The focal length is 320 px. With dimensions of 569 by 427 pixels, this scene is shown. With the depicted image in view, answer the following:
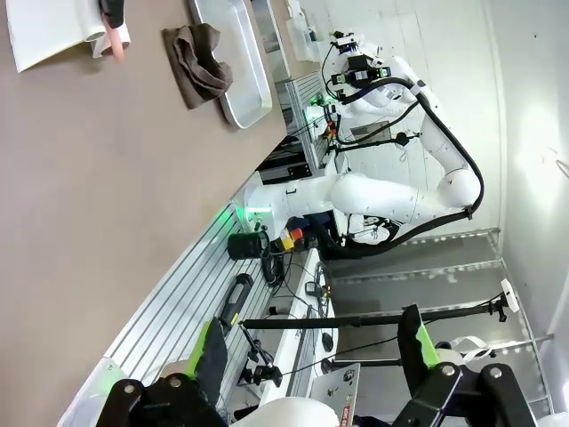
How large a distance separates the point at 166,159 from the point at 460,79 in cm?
360.0

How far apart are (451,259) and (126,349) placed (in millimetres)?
3959

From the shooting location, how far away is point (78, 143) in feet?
1.08

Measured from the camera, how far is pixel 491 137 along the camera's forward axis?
10.392ft

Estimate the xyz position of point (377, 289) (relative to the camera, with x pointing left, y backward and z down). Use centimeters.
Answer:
(-109.4, -363.7, 83.6)

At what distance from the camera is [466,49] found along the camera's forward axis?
2806 mm

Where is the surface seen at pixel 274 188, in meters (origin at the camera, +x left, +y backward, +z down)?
(0.032, -1.017, -0.096)

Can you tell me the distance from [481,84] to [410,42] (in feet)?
3.08

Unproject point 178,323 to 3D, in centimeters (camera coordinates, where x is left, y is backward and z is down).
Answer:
(23.7, -67.0, 23.4)

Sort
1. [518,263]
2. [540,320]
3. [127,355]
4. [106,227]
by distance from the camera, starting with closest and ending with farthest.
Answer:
[106,227], [127,355], [540,320], [518,263]

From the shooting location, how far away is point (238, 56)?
2.554ft

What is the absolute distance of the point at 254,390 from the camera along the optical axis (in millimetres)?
825

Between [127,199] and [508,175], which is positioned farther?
[508,175]

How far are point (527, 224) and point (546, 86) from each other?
1.48 m

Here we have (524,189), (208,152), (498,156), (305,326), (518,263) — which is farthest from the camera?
(498,156)

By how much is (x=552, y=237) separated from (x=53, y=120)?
3179mm

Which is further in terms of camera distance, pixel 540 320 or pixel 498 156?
pixel 498 156

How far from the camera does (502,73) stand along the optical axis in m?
2.65

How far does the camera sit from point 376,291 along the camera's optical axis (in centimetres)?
360.8

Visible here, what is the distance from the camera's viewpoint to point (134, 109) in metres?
0.43

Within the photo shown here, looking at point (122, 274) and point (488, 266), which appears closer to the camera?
point (122, 274)

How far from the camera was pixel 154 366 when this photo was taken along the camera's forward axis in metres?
0.57

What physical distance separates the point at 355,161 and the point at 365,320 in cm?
322.0
